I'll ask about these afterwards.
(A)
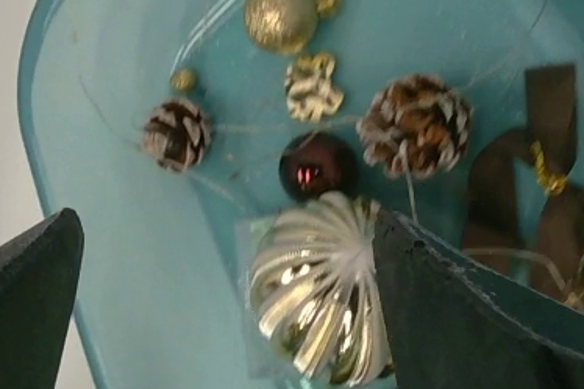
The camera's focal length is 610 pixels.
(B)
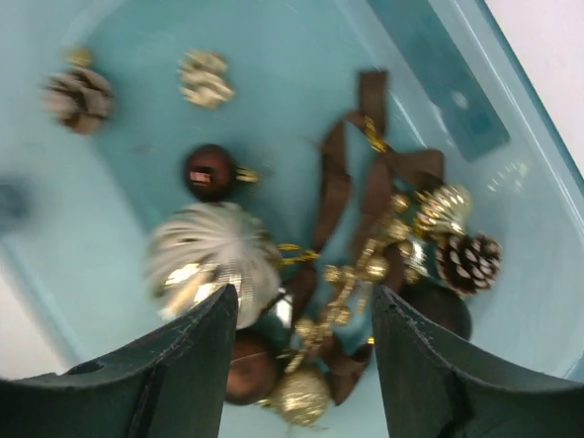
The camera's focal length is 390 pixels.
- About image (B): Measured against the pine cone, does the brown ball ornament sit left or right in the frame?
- Left
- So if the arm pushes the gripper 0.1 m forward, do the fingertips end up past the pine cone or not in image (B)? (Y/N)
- Y
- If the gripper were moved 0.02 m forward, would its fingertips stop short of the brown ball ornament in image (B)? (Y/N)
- N
